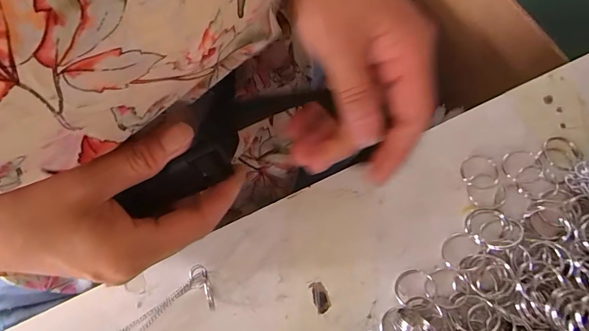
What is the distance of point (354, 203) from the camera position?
253 millimetres

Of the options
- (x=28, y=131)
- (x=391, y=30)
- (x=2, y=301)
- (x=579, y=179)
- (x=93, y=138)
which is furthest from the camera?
(x=2, y=301)

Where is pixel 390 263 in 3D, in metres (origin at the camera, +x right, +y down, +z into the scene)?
(0.060, 0.061, 0.242)

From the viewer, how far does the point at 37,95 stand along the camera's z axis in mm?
130

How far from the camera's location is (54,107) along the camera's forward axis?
0.447 feet

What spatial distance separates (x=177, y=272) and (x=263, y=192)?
0.09m

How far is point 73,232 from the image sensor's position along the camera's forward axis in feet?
0.56

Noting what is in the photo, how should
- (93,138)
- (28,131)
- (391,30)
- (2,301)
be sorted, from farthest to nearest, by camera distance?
(2,301)
(391,30)
(93,138)
(28,131)

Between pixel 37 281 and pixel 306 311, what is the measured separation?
21.2cm

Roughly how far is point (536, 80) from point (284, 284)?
0.23 m

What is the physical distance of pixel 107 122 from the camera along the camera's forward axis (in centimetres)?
15.9

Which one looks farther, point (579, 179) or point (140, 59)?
point (579, 179)

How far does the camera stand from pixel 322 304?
0.24 metres

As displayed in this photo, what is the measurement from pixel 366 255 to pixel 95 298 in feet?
0.57

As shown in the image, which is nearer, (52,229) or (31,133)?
(31,133)

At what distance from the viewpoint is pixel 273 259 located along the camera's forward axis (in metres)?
0.25

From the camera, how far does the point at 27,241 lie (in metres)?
0.17

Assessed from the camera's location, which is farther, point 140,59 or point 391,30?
point 391,30

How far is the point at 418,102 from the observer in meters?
0.20

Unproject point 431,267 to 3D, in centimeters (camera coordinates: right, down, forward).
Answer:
(8.5, 6.3, 23.9)

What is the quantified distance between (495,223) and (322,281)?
0.12 m

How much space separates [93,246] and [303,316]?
127 mm

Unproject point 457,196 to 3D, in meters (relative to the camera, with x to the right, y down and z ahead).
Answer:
(0.107, 0.020, 0.251)
